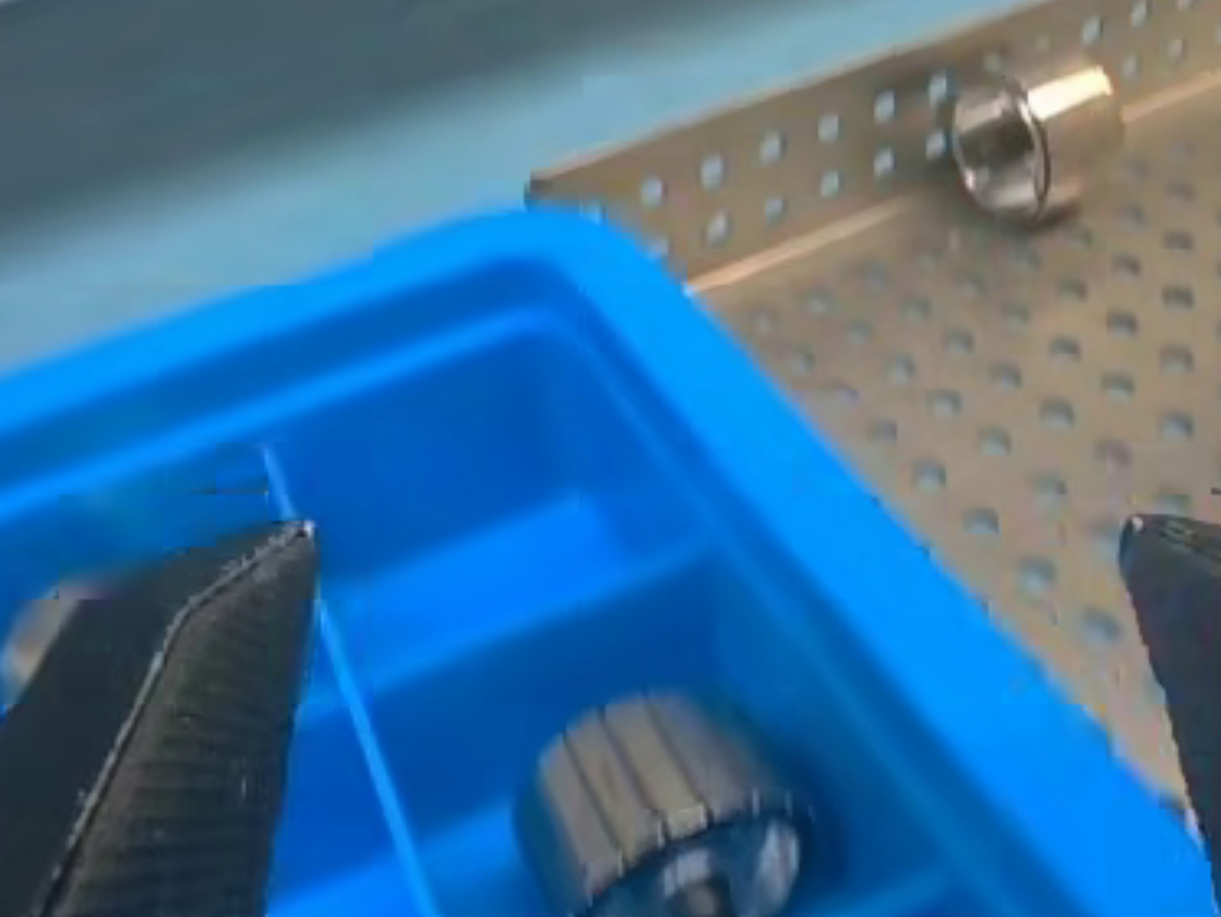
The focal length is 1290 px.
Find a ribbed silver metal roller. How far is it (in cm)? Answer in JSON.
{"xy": [659, 826], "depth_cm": 14.4}
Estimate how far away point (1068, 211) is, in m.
0.298
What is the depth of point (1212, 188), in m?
0.296
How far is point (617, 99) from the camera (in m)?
0.374
